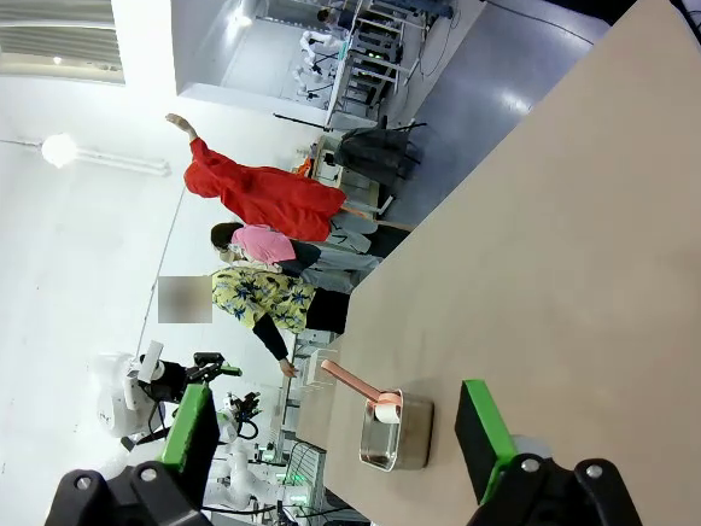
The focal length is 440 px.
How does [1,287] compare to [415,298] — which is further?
[1,287]

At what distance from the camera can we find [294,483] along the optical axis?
2353mm

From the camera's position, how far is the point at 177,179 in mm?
4667

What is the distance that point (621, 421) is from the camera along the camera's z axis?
0.290 m

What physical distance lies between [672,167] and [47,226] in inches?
206.24

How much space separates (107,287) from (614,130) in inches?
187.15

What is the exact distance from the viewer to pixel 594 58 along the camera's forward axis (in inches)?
16.28

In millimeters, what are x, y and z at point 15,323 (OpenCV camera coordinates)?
(-3601, 623, 3684)

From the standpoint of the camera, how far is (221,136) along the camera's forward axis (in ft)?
13.464

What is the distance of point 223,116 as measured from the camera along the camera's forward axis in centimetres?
385.9

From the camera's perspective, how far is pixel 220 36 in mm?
3872

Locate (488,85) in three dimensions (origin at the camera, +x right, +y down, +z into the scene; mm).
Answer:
(877, -1139, 2543)

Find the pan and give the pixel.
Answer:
[396, 431]

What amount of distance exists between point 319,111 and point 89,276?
9.682ft

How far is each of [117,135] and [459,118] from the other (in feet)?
11.333

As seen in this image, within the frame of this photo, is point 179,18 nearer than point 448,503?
No

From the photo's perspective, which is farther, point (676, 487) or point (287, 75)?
point (287, 75)

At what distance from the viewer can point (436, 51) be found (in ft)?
12.446
